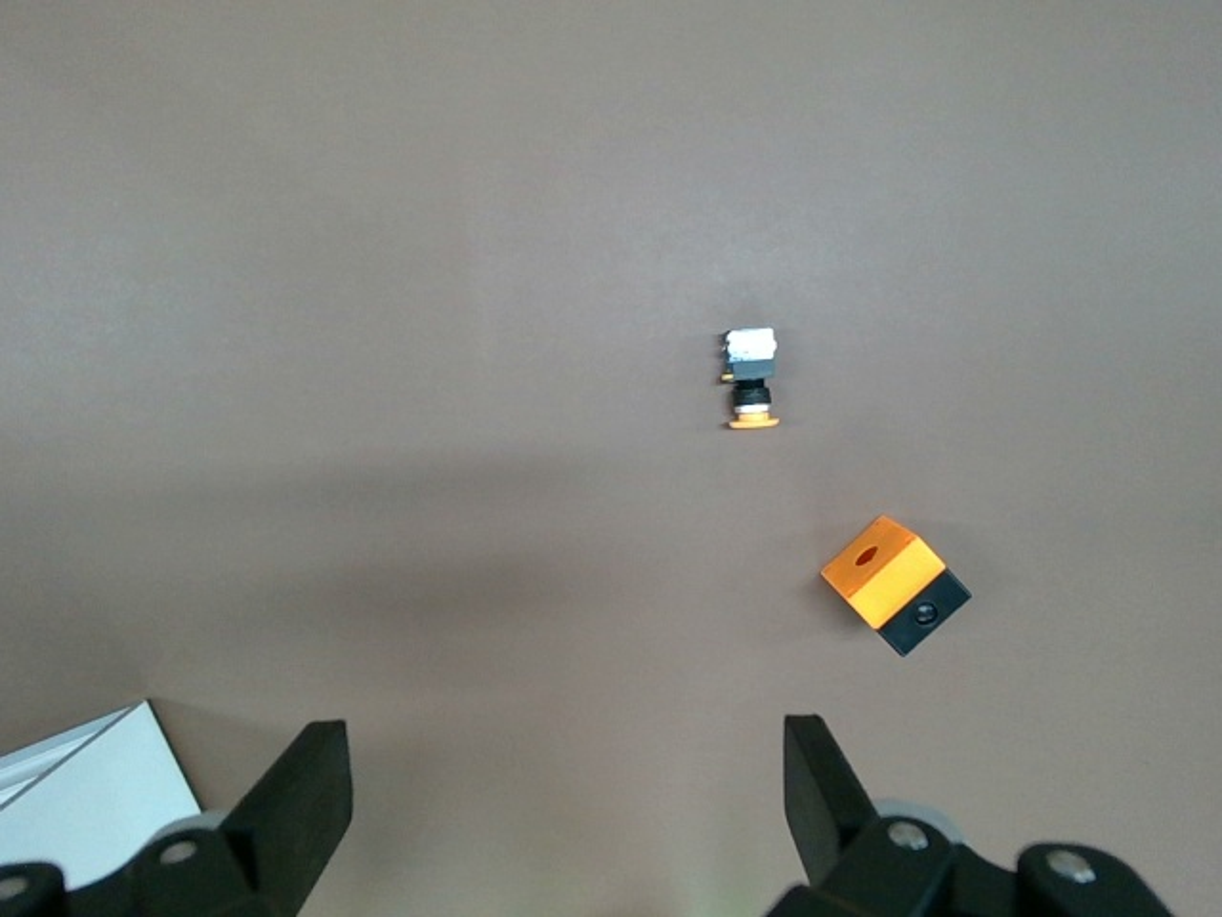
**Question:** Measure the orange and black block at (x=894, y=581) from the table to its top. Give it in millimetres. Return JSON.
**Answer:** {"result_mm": 74}

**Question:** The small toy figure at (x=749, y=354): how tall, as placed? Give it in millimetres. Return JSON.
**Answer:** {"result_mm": 30}

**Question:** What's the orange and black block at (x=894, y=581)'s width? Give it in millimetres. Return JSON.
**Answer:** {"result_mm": 91}

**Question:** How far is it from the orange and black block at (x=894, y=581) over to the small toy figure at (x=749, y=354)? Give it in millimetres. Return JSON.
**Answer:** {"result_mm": 200}

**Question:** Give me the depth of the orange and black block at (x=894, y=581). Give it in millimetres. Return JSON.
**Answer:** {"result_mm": 543}

